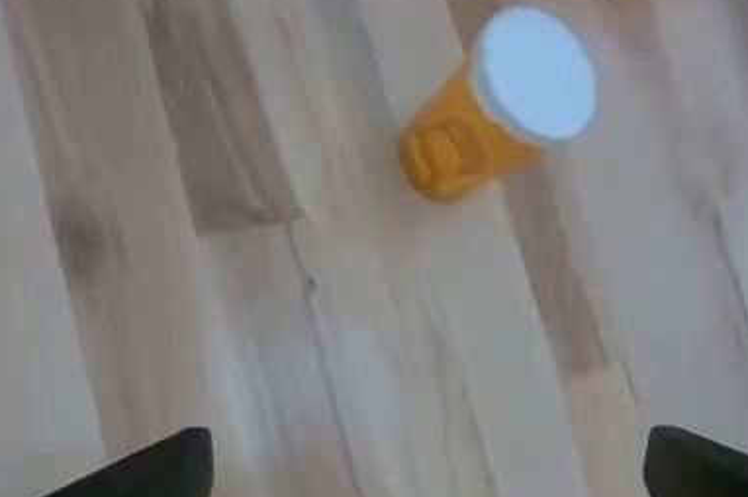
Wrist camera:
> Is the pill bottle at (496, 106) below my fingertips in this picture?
no
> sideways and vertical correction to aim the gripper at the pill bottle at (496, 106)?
2.8 centimeters right, 5.5 centimeters up
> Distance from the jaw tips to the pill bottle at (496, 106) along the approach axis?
11.3 centimeters
